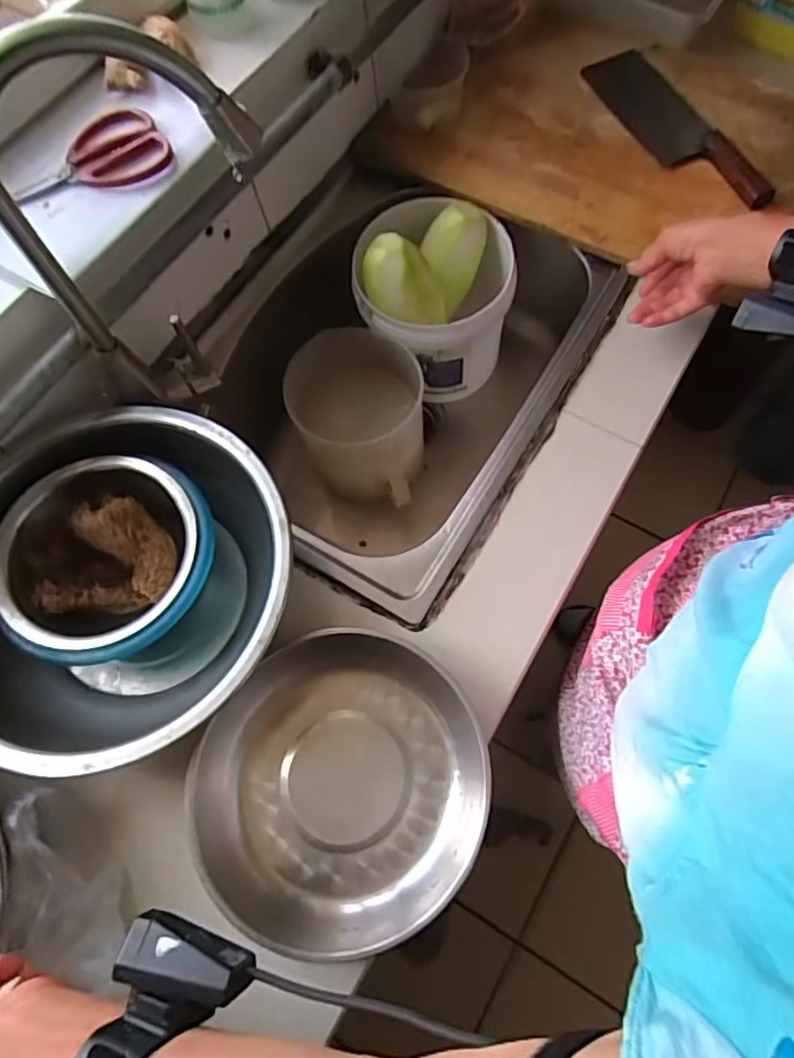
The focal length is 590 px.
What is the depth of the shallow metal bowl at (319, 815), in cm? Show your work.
Opposite edges: (338, 629), (338, 962)
Physical size ≈ 28.7 cm
Size in pixels = 962 - 629 = 333 px
Distance = focal length · physical size / size in pixels = 590 · 28.7 / 333 = 50.8 cm
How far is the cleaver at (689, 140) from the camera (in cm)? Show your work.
Opposite edges: (602, 60), (753, 210)
Physical size ≈ 27.3 cm
Size in pixels = √((753 - 602)² + (210 - 60)²) = 213 px
Distance = focal length · physical size / size in pixels = 590 · 27.3 / 213 = 75.6 cm
